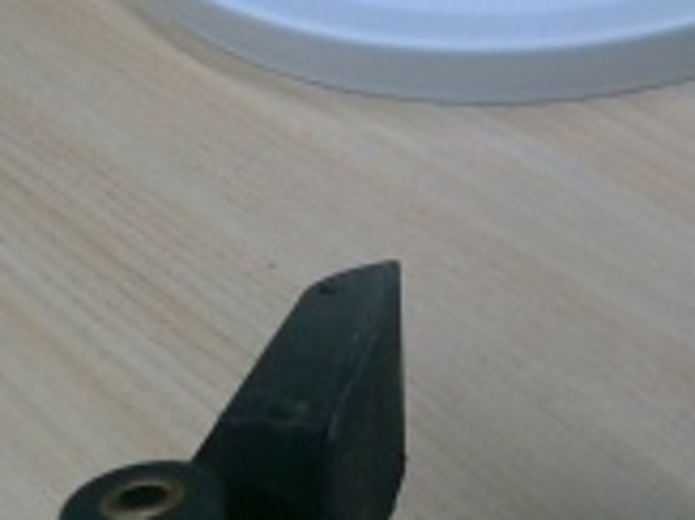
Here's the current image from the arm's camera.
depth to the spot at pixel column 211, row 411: 144 mm.
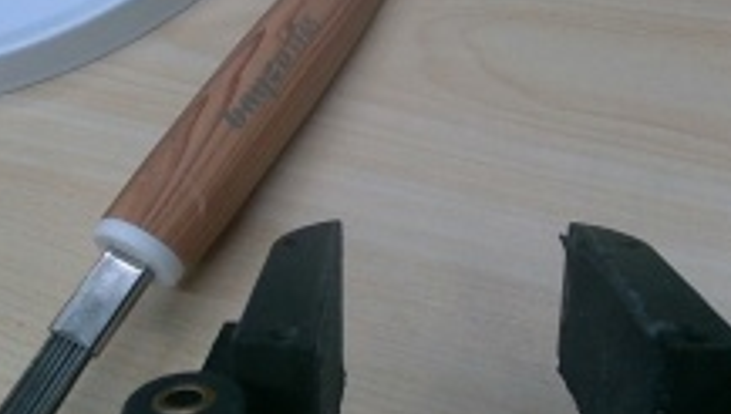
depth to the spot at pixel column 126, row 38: 216 mm.
